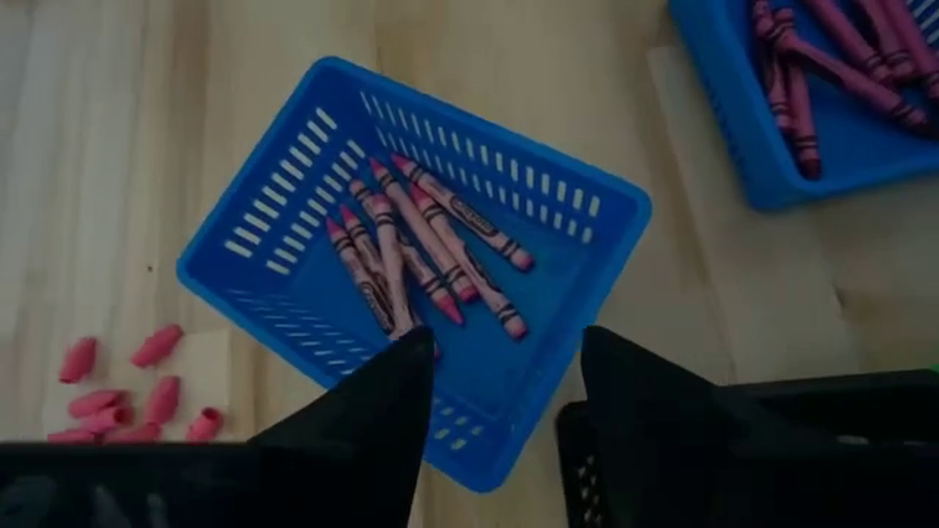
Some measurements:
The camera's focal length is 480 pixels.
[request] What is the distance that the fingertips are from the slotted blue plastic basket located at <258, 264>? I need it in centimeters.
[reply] Distance is 15.5cm.
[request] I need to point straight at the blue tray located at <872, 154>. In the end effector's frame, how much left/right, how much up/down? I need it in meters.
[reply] The gripper should go 0.160m to the right and 0.032m up.
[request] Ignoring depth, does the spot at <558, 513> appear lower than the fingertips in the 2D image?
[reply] Yes.
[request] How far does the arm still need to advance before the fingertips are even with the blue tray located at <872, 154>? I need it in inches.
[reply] 4.3in.
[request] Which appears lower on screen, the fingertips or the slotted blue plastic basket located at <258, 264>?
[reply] In the picture, the fingertips appear lower than the slotted blue plastic basket located at <258, 264>.
